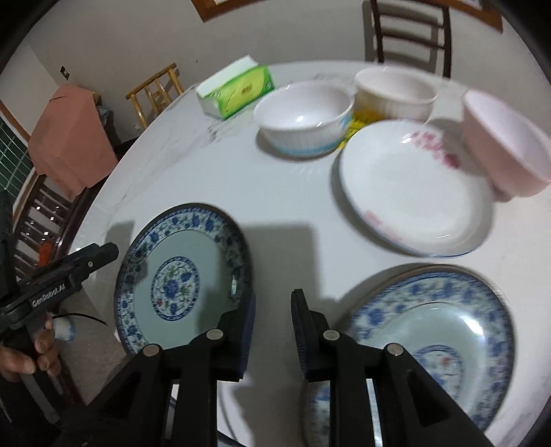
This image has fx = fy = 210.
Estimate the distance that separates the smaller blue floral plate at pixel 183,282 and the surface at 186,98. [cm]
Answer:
Roughly 60.9cm
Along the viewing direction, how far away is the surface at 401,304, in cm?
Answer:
Roughly 13.3cm
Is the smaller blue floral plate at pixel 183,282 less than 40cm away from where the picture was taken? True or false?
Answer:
True
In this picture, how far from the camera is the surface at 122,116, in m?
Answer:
Roughly 1.499m
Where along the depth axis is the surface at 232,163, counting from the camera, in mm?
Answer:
Roughly 279mm
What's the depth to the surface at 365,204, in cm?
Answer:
Roughly 18.1cm
